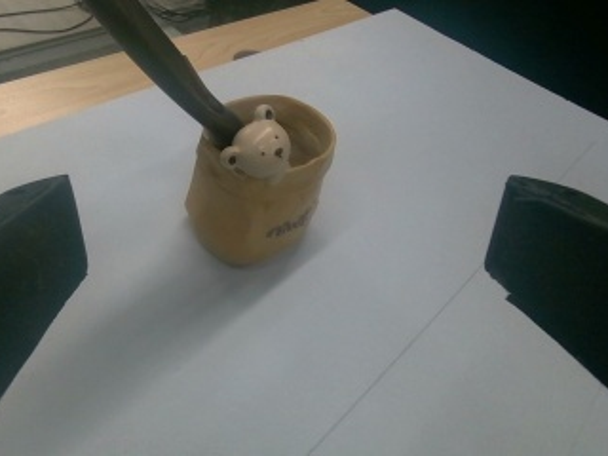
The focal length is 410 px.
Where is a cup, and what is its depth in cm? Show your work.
Position in the image: (251, 213)
Edges: (195, 159), (318, 200)
Span in the image = sqrt((318 - 195)^2 + (200 - 159)^2) = 130 px
Physical span ≈ 7.6 cm
Distance = focal length * physical span / span in the image = 410 * 7.6 / 130 = 24.0 cm
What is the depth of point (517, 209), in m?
0.078
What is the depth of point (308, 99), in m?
0.398
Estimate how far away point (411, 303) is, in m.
0.264
